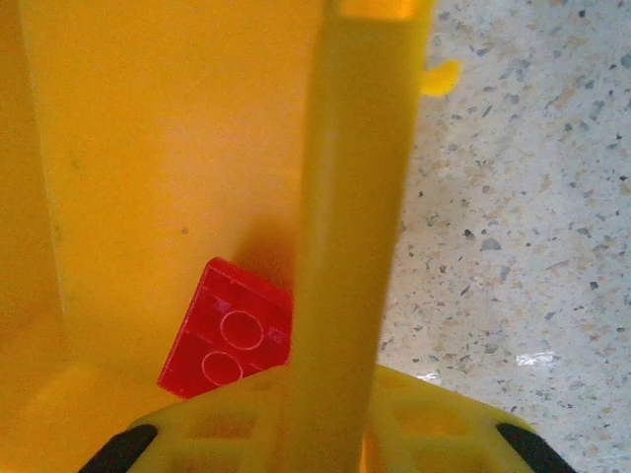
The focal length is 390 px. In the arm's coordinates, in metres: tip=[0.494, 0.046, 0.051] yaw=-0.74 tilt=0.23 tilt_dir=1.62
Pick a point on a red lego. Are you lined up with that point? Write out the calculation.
Red lego: at (235, 330)
Where the gripper would land: (340, 312)
Gap right in the image ≈ -0.026 m
Gap up in the image ≈ 0.005 m (measured parallel to the ground, though from here the point appears below the landing spot)
Image right, in the arm's axes = (cos(yaw), sin(yaw)) = (cos(-0.74), sin(-0.74)) = (0.738, -0.674)
Image up, in the arm's axes = (-sin(yaw), cos(yaw)) = (0.674, 0.738)
Move = gap right · image right + gap up · image up = -0.026 · (0.738, -0.674) + 0.005 · (0.674, 0.738) = (-0.016, 0.021) m
Target = tip + move = (0.494, 0.046) + (-0.016, 0.021) = (0.478, 0.067) m
Length of the move = √((-0.016)² + 0.021²) = 0.026 m
Lined up (within 0.02 m)? 0.026 ≥ 0.02, so no
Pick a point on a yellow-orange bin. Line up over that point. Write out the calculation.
Yellow-orange bin: at (156, 122)
Where the gripper would land: (340, 312)
Gap right in the image ≈ -0.057 m
Gap up in the image ≈ 0.061 m
Image right, in the arm's axes = (cos(yaw), sin(yaw)) = (cos(-0.74), sin(-0.74)) = (0.738, -0.674)
Image up, in the arm's axes = (-sin(yaw), cos(yaw)) = (0.674, 0.738)
Move = gap right · image right + gap up · image up = -0.057 · (0.738, -0.674) + 0.061 · (0.674, 0.738) = (-0.001, 0.083) m
Target = tip + move = (0.494, 0.046) + (-0.001, 0.083) = (0.493, 0.129) m
Length of the move = √((-0.001)² + 0.083²) = 0.083 m
Lined up to begin with (within 0.02 m)? 0.083 ≥ 0.02, so no
